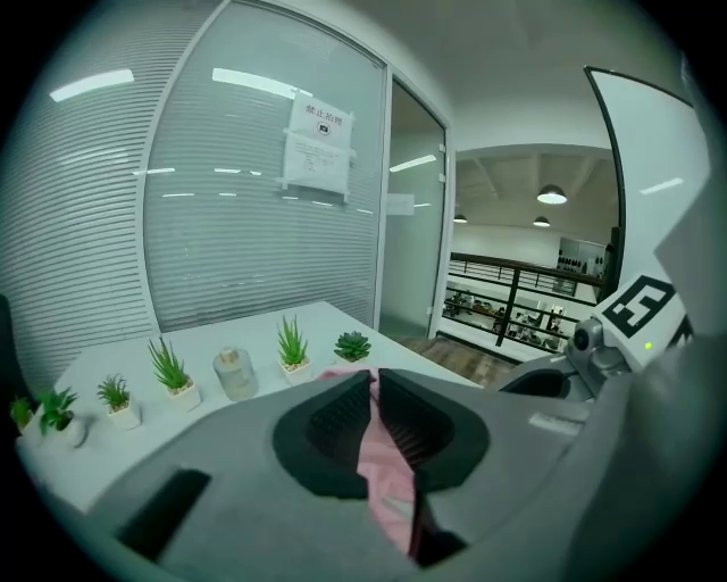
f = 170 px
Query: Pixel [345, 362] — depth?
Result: 31.0 centimetres
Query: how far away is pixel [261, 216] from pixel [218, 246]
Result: 19.4 centimetres
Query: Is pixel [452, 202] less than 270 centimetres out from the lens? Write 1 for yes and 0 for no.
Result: 1
